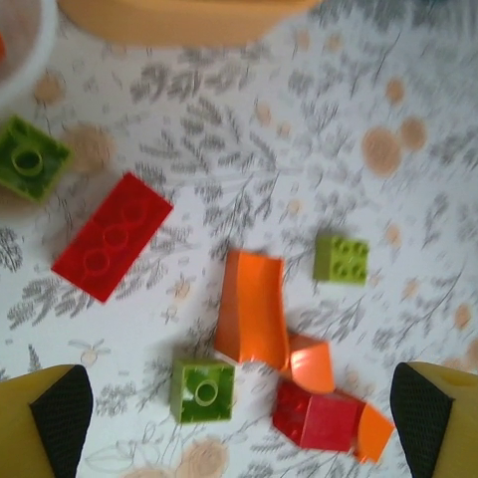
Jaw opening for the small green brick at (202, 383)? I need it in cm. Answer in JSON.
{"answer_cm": 3.5}
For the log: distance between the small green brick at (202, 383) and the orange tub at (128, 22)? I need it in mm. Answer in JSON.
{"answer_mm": 194}
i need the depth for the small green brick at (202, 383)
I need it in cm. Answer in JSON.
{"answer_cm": 21.6}
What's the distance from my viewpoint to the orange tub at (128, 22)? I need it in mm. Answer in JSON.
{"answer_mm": 193}
